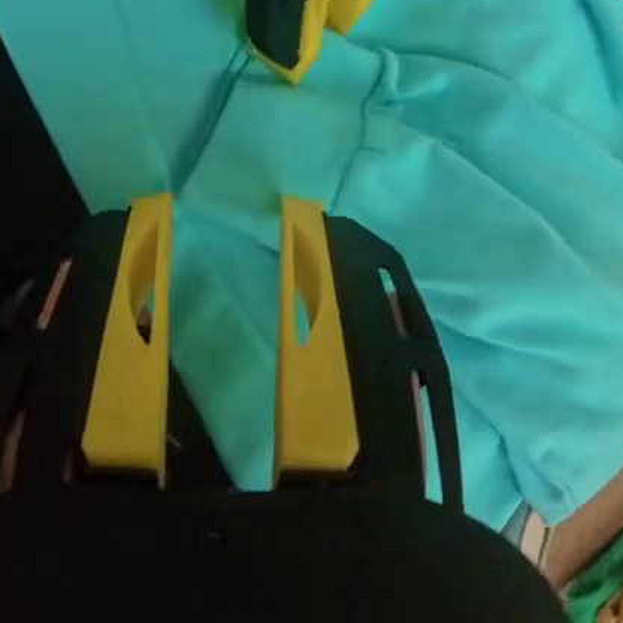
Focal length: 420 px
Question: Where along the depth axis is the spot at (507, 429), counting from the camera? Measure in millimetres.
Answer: 226mm

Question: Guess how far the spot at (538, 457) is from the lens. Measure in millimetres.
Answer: 234mm

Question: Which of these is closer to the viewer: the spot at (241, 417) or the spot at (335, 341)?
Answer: the spot at (335, 341)

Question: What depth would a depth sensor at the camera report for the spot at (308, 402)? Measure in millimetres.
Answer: 75mm

